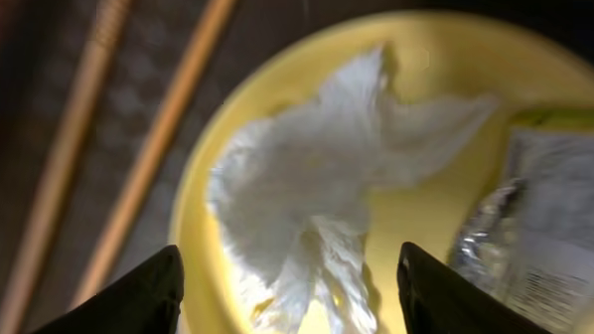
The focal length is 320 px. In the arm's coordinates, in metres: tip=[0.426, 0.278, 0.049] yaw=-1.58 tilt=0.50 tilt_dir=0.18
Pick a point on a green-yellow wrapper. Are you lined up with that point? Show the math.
Green-yellow wrapper: pixel (544, 216)
Going straight down, the gripper lands at: (295, 240)
Offset right in the picture ≈ 0.089 m
Offset up in the picture ≈ 0.016 m
Picture right, in the arm's axes = (cos(yaw), sin(yaw)) = (cos(-1.58), sin(-1.58)) = (-0.009, -1.000)
Picture up, in the arm's axes = (-sin(yaw), cos(yaw)) = (1.000, -0.009)
Move = offset right × picture right + offset up × picture up = 0.089 × (-0.009, -1.000) + 0.016 × (1.000, -0.009) = (0.015, -0.089) m
New position = tip + move = (0.426, 0.278) + (0.015, -0.089) = (0.441, 0.189) m
Distance to move = √(0.015² + (-0.089)²) = 0.090 m
Lined up (within 0.02 m)? 0.090 ≥ 0.02, so no
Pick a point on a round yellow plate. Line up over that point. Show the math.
Round yellow plate: pixel (417, 225)
Going straight down, the gripper lands at: (295, 240)
Offset right in the picture ≈ 0.052 m
Offset up in the picture ≈ 0.008 m
Picture right, in the arm's axes = (cos(yaw), sin(yaw)) = (cos(-1.58), sin(-1.58)) = (-0.009, -1.000)
Picture up, in the arm's axes = (-sin(yaw), cos(yaw)) = (1.000, -0.009)
Move = offset right × picture right + offset up × picture up = 0.052 × (-0.009, -1.000) + 0.008 × (1.000, -0.009) = (0.008, -0.052) m
New position = tip + move = (0.426, 0.278) + (0.008, -0.052) = (0.434, 0.226) m
Distance to move = √(0.008² + (-0.052)²) = 0.053 m
Already lined up (within 0.02 m)? 0.053 ≥ 0.02, so no
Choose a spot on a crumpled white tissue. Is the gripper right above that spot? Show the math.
Crumpled white tissue: pixel (311, 176)
Going straight down, the gripper lands at: (295, 240)
Offset right in the picture ≈ 0.007 m
Offset up in the picture ≈ 0.029 m
Picture right, in the arm's axes = (cos(yaw), sin(yaw)) = (cos(-1.58), sin(-1.58)) = (-0.009, -1.000)
Picture up, in the arm's axes = (-sin(yaw), cos(yaw)) = (1.000, -0.009)
Move = offset right × picture right + offset up × picture up = 0.007 × (-0.009, -1.000) + 0.029 × (1.000, -0.009) = (0.029, -0.007) m
New position = tip + move = (0.426, 0.278) + (0.029, -0.007) = (0.455, 0.271) m
Distance to move = √(0.029² + (-0.007)²) = 0.030 m
Lined up (within 0.02 m)? 0.030 ≥ 0.02, so no
